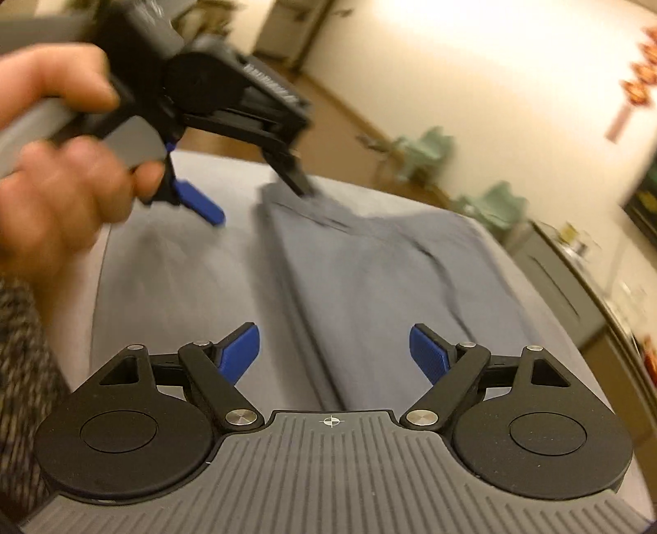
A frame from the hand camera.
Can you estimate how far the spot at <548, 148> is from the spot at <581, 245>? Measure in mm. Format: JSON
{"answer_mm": 665}
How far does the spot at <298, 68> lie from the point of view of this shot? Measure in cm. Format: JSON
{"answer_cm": 400.1}
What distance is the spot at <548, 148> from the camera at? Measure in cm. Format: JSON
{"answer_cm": 146.2}
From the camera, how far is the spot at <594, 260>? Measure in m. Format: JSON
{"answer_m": 1.211}
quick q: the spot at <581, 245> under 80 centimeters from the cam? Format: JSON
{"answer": false}
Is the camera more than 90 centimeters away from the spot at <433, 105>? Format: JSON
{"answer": true}
